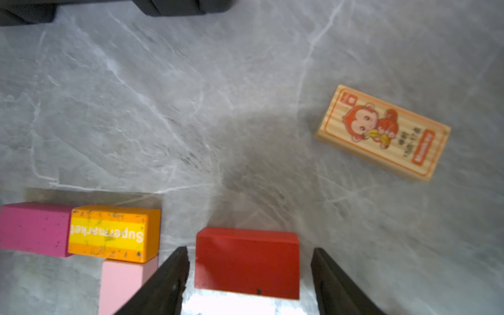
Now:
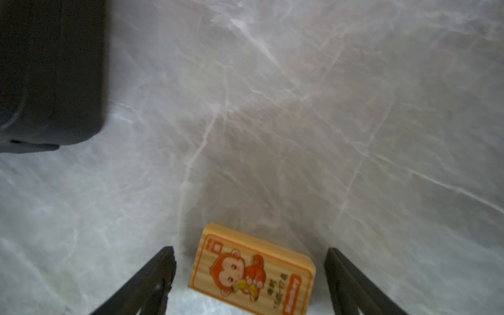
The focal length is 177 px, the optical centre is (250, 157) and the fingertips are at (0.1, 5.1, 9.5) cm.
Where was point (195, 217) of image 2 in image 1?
[316, 89]
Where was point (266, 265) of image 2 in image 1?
[399, 119]
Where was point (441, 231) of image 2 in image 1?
out of view
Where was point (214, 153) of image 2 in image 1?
[339, 34]
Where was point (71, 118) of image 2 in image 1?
out of view
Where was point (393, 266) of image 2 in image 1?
out of view
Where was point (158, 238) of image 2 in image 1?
[278, 104]
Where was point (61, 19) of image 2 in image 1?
out of view
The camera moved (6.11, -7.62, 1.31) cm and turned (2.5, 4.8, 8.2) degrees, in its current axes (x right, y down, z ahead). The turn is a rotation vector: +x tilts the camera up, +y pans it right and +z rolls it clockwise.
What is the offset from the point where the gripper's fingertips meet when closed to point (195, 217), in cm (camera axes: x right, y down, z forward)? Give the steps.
In image 1: (316, 89)
Lens distortion: small
With the camera's turn undone = (316, 89) rotated by (-2.5, -4.8, -8.2) degrees = (289, 92)
Parallax in y = 92 - 217 = -125 px
Pixels from centre = 92 - 157 = -65 px
Depth = (focal length * move down - pixels from centre * move ahead) / parallax = (177 * (-7.62) - (-65) * 1.31) / (-125) = (-1348.74 - (-85.15)) / (-125) = -1263.59 / (-125) = 10.1 cm
Right of the camera ≈ -3.1 cm
Down from the camera ≈ 3.2 cm
From the fingertips = (right, down, depth) - fingertips = (-3.1, 3.2, 10.1) - (0.1, 5.1, 9.5) = (-3.2, -1.9, 0.6) cm
Between the fingers? maybe
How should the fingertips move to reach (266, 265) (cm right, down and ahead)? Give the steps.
In image 1: (399, 119)
Lens distortion: small
With the camera's turn undone = (399, 119) rotated by (-2.5, -4.8, -8.2) degrees = (368, 111)
Parallax in y = 111 - 265 = -154 px
Pixels from centre = 111 - 157 = -46 px
Depth = (focal length * move down - pixels from centre * move ahead) / parallax = (177 * (-7.62) - (-46) * 1.31) / (-154) = (-1348.74 - (-60.26)) / (-154) = -1288.48 / (-154) = 8.4 cm
Right of the camera ≈ 0.8 cm
Down from the camera ≈ 4.8 cm
From the fingertips = (right, down, depth) - fingertips = (0.8, 4.8, 8.4) - (0.1, 5.1, 9.5) = (0.7, -0.3, -1.1) cm
Between the fingers? yes
